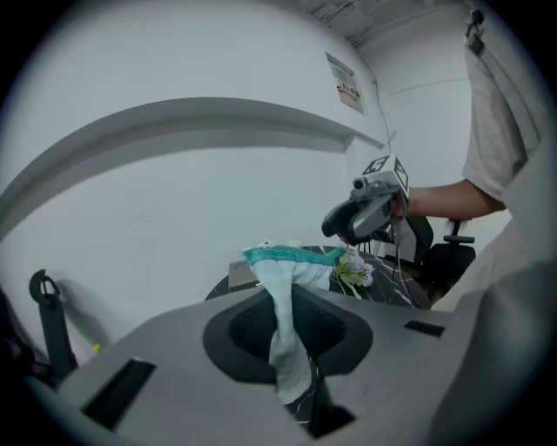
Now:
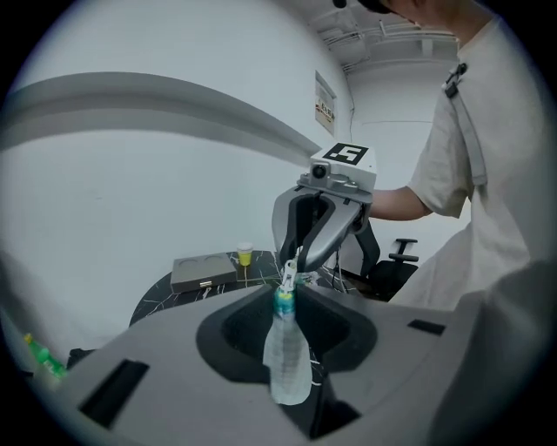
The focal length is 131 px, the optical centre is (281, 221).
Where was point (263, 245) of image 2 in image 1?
[310, 240]
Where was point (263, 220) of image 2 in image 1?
[308, 216]
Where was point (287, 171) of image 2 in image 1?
[324, 160]
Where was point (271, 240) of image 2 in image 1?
[318, 235]
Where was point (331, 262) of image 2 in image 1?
[381, 252]
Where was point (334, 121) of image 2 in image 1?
[360, 98]
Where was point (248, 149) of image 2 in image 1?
[281, 147]
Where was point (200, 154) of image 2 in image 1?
[237, 163]
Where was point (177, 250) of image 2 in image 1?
[230, 255]
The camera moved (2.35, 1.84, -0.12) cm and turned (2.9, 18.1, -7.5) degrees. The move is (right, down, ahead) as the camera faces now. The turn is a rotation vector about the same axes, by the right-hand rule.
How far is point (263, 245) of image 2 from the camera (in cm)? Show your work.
In image 1: (310, 240)
Lens distortion: small
Without the rotation = (310, 240) rotated by (-2.9, -18.1, 7.5) degrees = (265, 247)
Parallax in x = 265 - 263 = 2 px, too small to triangulate
Estimated depth ~ 91.5 cm
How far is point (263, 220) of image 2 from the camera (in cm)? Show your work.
In image 1: (308, 216)
Lens distortion: small
Without the rotation = (308, 216) rotated by (-2.9, -18.1, 7.5) degrees = (266, 224)
Parallax in y = 224 - 220 = 4 px, too small to triangulate
Estimated depth ~ 87.5 cm
